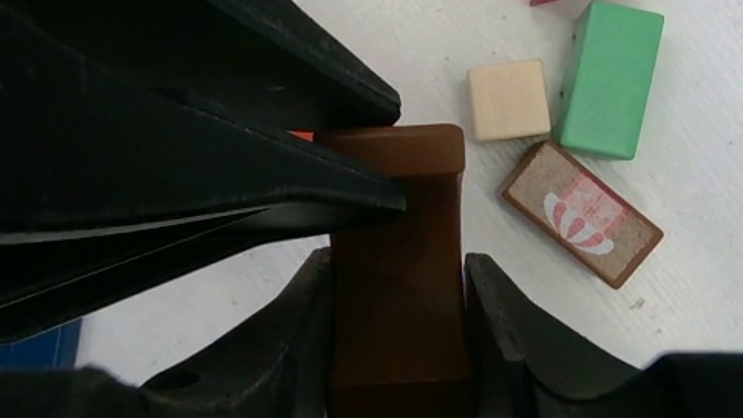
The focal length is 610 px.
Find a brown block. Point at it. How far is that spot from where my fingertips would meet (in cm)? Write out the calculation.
Where the fingertips would meet: at (406, 247), depth ~ 14.9 cm
Brown block: at (583, 215), depth ~ 23.4 cm
Forward = object depth - fingertip depth = 23.4 - 14.9 = 8.5 cm
Right of the fingertips ~ 6.7 cm
Down from the fingertips ~ -0.2 cm
Distance = sqrt(forward**2 + right**2 + down**2) = sqrt(8.5**2 + 6.7**2 + (-0.2)**2) = 10.8 cm
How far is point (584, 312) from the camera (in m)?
0.263
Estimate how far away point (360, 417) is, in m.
0.122
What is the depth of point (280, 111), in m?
0.111
